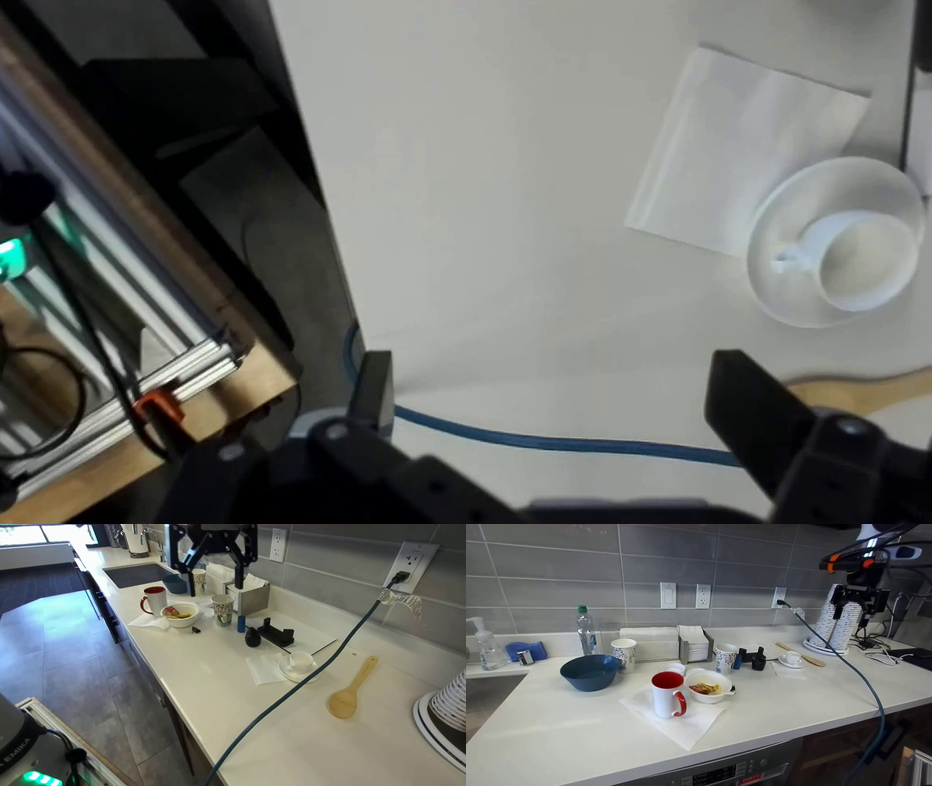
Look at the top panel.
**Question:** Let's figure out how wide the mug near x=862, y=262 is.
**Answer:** 8.0 centimetres.

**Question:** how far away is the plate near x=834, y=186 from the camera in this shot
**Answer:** 39.4 centimetres.

